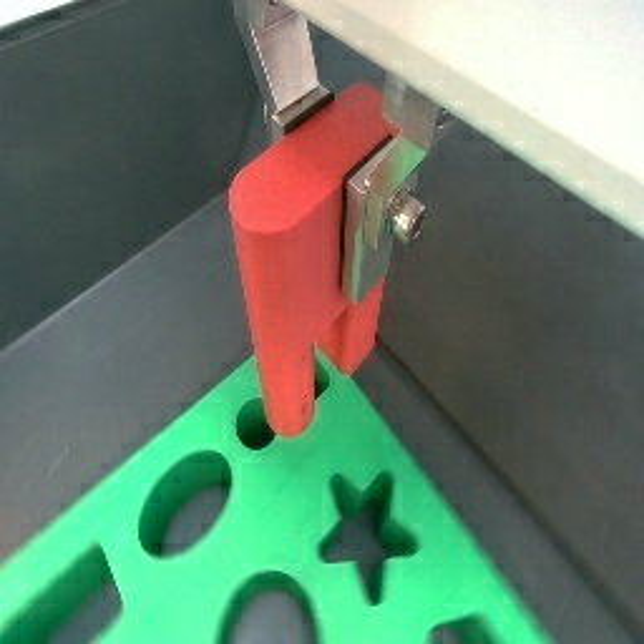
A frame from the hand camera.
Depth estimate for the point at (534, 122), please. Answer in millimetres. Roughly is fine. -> About 64 mm.
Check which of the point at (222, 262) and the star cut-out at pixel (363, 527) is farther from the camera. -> The point at (222, 262).
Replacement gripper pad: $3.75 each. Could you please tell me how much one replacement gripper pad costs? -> $3.75 each
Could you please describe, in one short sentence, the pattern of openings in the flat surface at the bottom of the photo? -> It has a mix of cut-out shapes, including a star, an oval and a small round hole.
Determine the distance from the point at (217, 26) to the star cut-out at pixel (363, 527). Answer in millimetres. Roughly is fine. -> About 333 mm.
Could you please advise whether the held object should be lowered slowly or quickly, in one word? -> Slowly
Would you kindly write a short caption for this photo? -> A gripper holds a red two-legged piece above a green board in a dark grey container.
